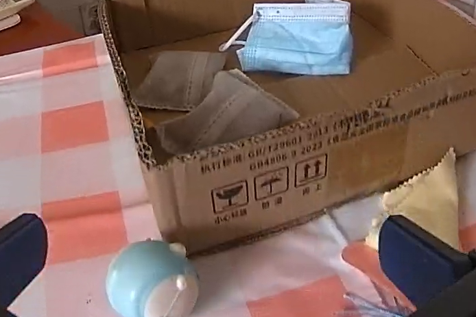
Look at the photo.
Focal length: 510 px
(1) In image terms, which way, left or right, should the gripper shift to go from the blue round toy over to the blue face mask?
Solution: right
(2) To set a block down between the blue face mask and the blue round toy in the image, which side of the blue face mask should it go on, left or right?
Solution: left
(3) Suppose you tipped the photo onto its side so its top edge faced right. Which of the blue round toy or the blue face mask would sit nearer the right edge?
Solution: the blue face mask
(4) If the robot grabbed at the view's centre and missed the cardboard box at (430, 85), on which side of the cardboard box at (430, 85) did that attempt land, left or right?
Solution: left
